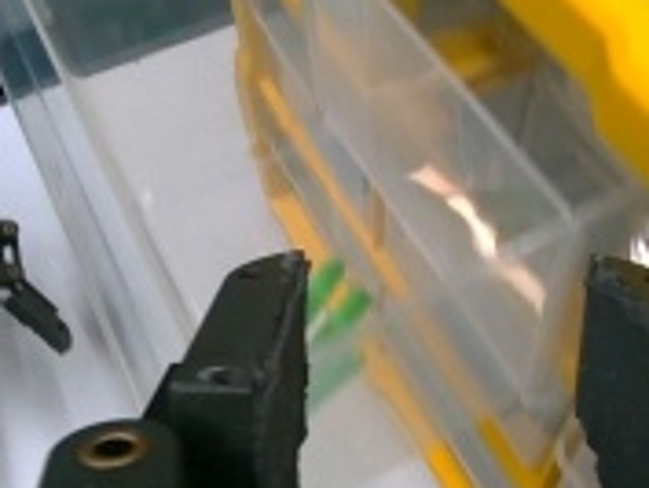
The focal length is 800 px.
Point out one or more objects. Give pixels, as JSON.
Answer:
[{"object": "pulled-out drawer", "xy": [144, 148]}]

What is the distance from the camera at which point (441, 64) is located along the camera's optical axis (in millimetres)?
160

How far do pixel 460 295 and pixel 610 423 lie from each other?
0.161 feet

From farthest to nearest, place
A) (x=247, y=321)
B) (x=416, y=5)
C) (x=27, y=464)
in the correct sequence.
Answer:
1. (x=27, y=464)
2. (x=416, y=5)
3. (x=247, y=321)

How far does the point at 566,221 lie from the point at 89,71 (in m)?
0.129

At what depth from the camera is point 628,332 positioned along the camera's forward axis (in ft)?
0.280

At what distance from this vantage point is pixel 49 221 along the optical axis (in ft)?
1.698

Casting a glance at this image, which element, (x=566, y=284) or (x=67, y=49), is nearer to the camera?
(x=566, y=284)

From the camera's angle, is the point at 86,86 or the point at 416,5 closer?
the point at 86,86

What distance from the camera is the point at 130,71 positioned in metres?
0.212

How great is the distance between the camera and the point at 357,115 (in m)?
0.214

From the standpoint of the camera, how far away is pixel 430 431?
0.605 ft

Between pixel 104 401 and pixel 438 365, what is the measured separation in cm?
33.0

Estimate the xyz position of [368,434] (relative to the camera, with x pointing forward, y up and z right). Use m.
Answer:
(0.170, -0.041, 0.010)

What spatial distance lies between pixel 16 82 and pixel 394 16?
0.291 feet

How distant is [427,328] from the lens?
0.470 feet

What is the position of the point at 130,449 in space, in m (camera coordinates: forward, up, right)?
(0.070, -0.018, -0.017)

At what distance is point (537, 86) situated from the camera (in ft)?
0.974
